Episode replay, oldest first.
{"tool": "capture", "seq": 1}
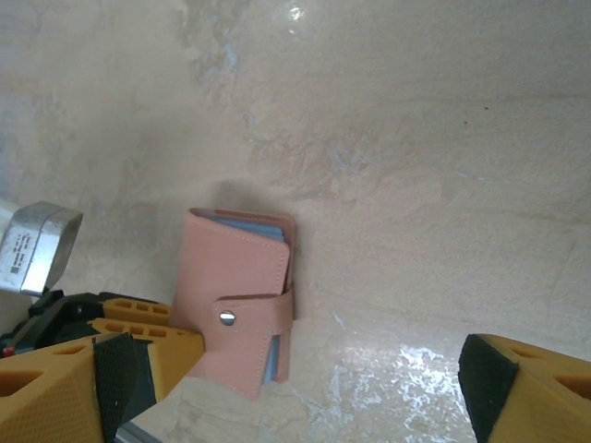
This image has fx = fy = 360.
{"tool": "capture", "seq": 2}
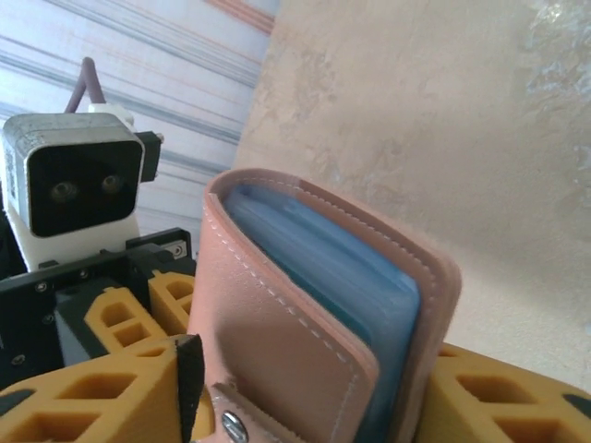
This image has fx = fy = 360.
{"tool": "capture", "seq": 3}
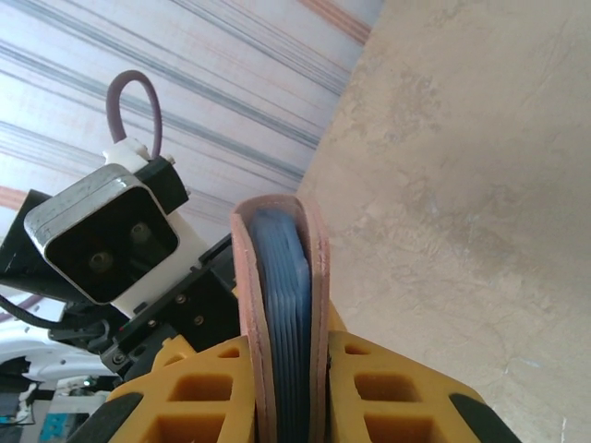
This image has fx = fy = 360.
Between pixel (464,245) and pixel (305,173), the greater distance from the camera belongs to pixel (305,173).
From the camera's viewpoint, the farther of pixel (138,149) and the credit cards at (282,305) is pixel (138,149).
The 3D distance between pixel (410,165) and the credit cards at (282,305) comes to 16 inches.
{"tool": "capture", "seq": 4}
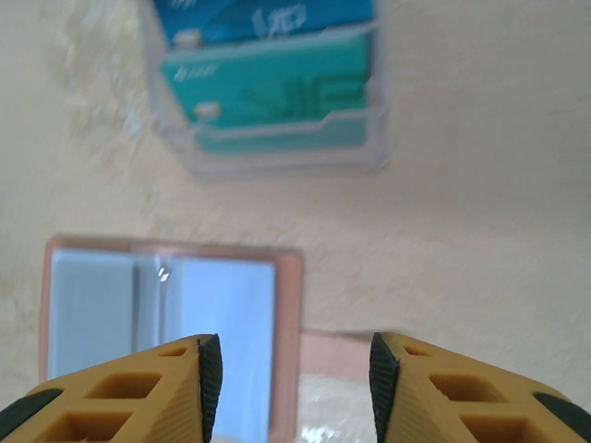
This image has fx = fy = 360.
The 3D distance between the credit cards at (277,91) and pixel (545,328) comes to 7 inches.
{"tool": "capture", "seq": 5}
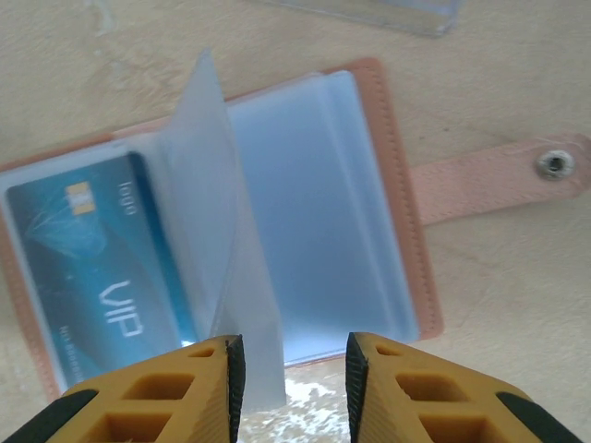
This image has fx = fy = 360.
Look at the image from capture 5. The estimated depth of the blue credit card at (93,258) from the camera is 5 inches.
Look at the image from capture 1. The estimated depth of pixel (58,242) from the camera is 7 inches.
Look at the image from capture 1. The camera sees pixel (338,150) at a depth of 7 inches.
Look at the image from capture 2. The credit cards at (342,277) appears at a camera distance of 3 inches.
